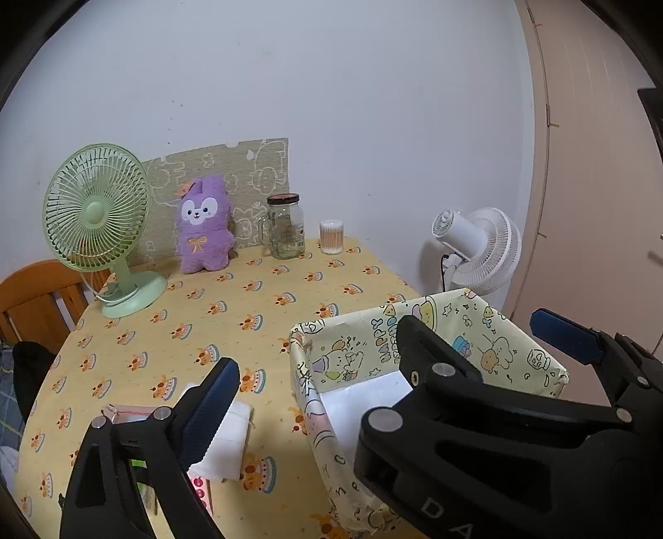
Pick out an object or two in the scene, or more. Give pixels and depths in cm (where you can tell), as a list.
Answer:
- wooden chair [37,299]
- glass jar [286,228]
- green desk fan [97,220]
- purple plush bunny [204,226]: 48.4 cm
- cotton swab tub [332,236]: 57.1 cm

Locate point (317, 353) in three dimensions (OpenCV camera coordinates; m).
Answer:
(-0.015, 0.053, 0.211)

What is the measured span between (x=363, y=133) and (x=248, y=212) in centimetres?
36.9

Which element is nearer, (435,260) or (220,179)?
(220,179)

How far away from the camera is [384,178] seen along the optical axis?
67.0 cm

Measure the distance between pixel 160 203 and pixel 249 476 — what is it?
2.032ft

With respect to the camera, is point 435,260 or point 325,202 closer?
point 325,202

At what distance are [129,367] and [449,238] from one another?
2.458 ft

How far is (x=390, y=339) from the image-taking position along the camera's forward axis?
0.233 meters

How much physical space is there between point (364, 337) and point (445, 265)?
1.874ft

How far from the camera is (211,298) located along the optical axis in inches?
16.60

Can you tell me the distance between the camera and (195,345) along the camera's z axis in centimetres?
31.6

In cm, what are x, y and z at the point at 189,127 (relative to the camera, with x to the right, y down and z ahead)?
(-34.5, -38.7, 44.1)

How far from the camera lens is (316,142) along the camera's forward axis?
1.862 ft

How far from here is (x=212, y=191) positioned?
1.628ft

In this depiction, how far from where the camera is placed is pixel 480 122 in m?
0.655

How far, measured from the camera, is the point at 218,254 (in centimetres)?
51.2

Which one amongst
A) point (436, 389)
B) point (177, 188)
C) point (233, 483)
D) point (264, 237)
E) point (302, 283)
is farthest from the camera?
point (264, 237)
